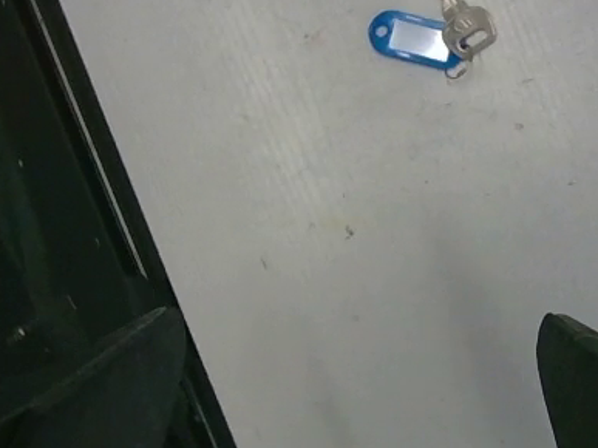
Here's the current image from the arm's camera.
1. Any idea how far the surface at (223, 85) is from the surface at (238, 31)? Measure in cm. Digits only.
2.9
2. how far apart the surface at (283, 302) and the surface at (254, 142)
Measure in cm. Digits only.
8.7
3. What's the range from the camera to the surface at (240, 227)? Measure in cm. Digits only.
33.8
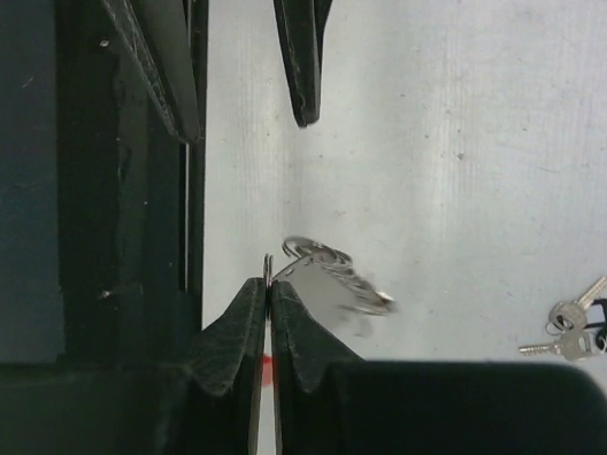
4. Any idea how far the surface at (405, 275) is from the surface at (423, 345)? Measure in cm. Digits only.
6.3
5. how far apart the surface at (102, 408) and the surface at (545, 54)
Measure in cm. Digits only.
41.8
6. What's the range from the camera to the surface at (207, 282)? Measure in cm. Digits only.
42.5
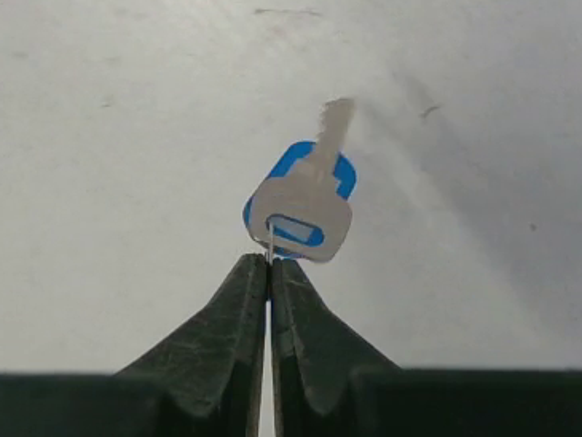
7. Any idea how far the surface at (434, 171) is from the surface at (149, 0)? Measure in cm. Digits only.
11.5
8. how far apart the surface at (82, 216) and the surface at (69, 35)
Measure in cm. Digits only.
7.3
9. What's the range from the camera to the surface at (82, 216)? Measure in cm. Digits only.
25.6
